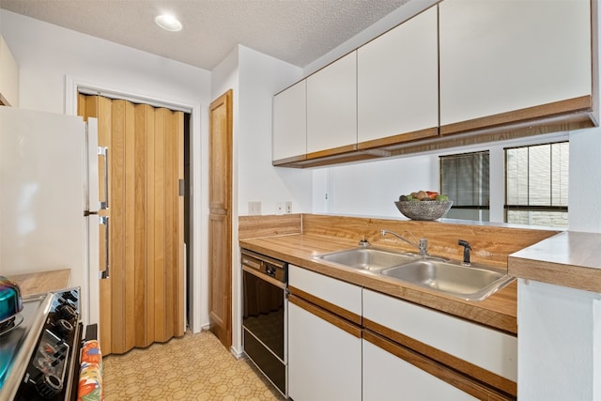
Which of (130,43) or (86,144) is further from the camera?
(130,43)

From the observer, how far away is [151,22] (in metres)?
1.88

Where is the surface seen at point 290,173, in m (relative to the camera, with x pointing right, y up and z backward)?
(-0.09, 0.24, -2.45)

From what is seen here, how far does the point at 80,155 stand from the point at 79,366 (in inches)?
43.9

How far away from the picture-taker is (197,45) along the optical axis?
2174mm

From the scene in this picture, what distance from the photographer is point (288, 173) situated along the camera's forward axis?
2.44m

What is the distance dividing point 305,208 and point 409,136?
1.30 metres

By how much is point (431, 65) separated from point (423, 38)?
5.7 inches

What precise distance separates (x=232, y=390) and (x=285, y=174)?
1624mm

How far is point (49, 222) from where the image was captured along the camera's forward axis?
56.2 inches

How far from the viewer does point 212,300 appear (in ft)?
8.30

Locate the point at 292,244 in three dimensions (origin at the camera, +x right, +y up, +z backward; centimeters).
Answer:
(-6, -31, -194)

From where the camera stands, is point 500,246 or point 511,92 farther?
point 500,246

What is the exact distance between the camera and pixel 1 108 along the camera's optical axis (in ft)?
4.30

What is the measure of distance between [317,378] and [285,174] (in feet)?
5.04

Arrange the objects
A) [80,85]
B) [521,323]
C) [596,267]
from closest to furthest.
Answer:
[596,267]
[521,323]
[80,85]

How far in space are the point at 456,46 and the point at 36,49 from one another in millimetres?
2567

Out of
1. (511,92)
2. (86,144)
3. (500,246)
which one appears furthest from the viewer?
(86,144)

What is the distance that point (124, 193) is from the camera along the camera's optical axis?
2229 millimetres

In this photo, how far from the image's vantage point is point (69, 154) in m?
1.48

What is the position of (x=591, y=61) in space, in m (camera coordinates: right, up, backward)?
(0.96, 0.46, -0.91)

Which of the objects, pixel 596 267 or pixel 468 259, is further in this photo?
pixel 468 259

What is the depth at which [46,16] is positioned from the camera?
1.82m
